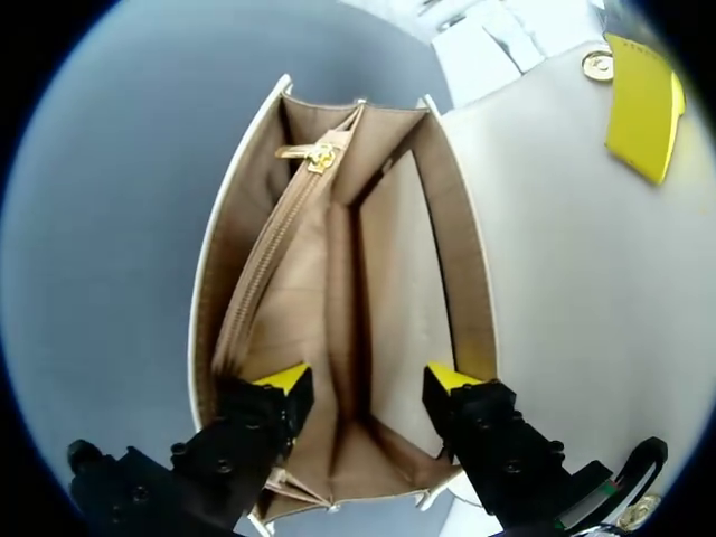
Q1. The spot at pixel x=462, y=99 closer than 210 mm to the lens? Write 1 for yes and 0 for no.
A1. 0

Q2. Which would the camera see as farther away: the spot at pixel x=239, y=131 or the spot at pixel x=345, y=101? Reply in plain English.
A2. My answer is the spot at pixel x=345, y=101.

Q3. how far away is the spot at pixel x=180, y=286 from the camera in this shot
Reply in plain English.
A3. Roughly 127 mm.

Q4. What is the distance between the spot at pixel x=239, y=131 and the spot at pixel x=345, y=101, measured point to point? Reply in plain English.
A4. My estimate is 128 mm.

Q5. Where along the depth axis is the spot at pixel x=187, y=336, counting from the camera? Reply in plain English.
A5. Somewhere near 127 mm.

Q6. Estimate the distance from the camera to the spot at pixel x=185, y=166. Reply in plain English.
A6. Roughly 126 mm.

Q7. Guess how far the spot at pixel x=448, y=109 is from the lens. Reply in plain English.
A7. About 337 mm from the camera.

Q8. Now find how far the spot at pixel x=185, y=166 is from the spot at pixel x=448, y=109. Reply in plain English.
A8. I get 420 mm.

